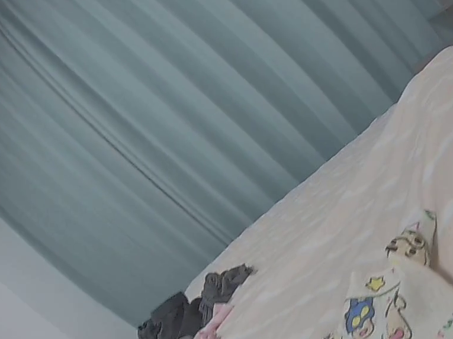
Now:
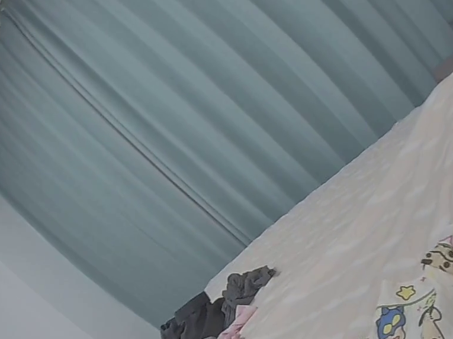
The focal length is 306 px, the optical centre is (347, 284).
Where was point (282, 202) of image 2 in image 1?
[263, 202]
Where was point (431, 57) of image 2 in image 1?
[411, 55]
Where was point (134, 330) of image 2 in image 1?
[115, 333]
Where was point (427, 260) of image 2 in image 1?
[391, 247]
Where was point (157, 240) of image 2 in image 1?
[138, 241]
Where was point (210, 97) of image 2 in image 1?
[190, 95]
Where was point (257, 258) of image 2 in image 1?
[236, 257]
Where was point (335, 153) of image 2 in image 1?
[317, 153]
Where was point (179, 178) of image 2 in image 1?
[159, 178]
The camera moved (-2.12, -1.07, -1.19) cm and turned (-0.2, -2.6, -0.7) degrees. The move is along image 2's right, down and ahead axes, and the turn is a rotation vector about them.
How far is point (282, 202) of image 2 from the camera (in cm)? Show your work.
In image 1: (263, 202)
Lens distortion: small
Without the rotation = (263, 202) rotated by (0.2, 2.6, 0.7) degrees = (279, 201)
Parallax in x = 279 - 282 = -3 px, too small to triangulate
Estimated depth ~ 164.9 cm
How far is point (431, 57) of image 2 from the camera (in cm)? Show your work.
In image 1: (411, 55)
Lens distortion: too large to triangulate
Estimated depth ~ 116.3 cm
